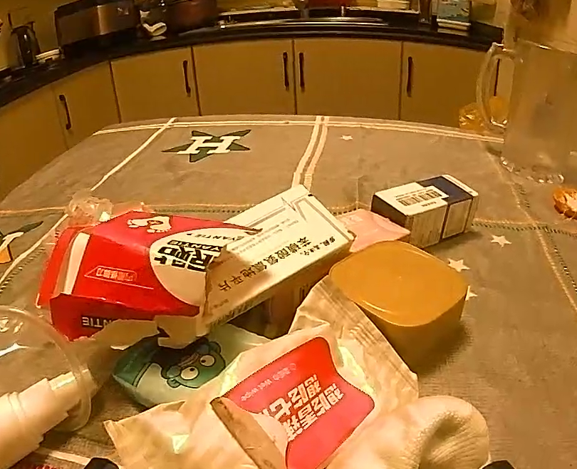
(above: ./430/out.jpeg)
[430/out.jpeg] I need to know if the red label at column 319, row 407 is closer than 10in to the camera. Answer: Yes.
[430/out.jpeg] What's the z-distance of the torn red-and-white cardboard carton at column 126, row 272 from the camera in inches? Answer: Roughly 6.9in.
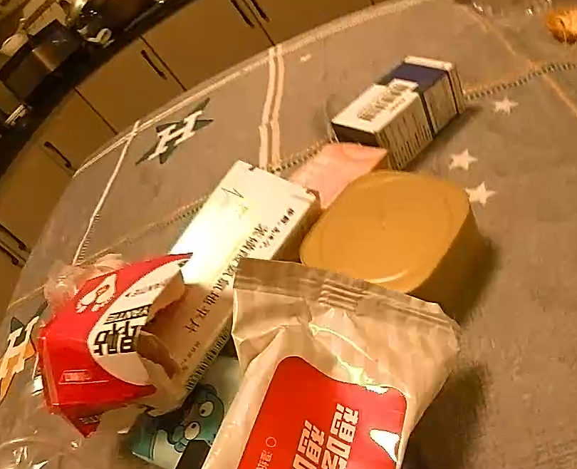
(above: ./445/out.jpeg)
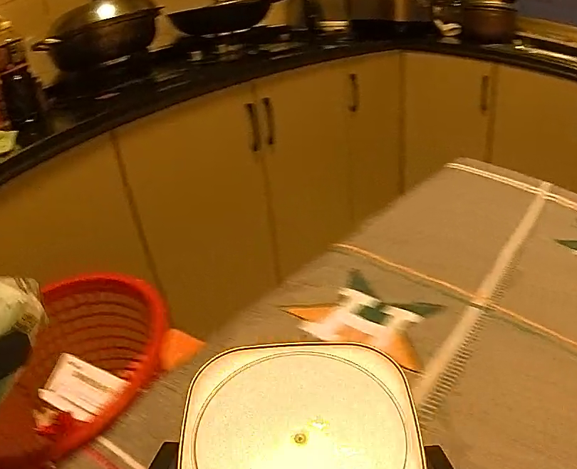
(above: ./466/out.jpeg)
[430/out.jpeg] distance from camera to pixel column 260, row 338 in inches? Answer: Roughly 7.9in.
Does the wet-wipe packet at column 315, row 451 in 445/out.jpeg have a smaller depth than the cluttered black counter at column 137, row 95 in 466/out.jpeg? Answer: Yes.
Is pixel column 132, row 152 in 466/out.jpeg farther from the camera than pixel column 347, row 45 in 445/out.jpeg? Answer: Yes.
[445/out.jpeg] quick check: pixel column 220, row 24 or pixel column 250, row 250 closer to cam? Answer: Pixel column 250, row 250.
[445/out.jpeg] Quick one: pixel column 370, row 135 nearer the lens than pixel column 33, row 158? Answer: Yes.
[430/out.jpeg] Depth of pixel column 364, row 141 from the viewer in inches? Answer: Roughly 19.3in.
